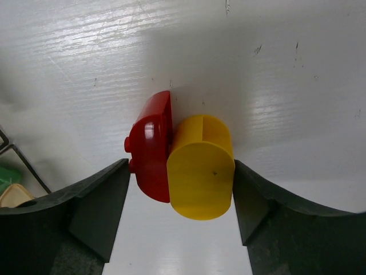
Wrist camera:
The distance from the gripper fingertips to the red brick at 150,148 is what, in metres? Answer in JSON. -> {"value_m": 0.034}
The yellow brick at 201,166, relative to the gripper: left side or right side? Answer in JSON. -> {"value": "right"}
